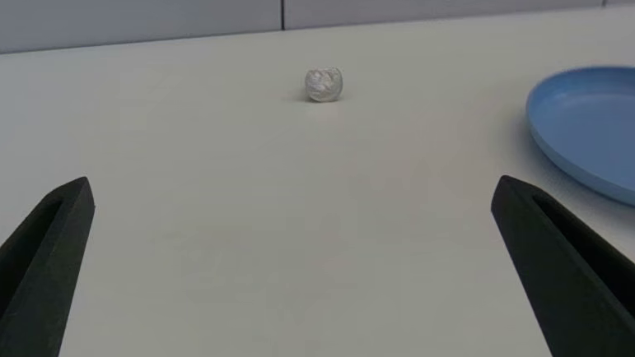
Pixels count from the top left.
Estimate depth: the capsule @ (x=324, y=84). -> 52 cm
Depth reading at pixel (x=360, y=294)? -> 35 cm
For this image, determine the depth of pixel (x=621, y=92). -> 54 cm
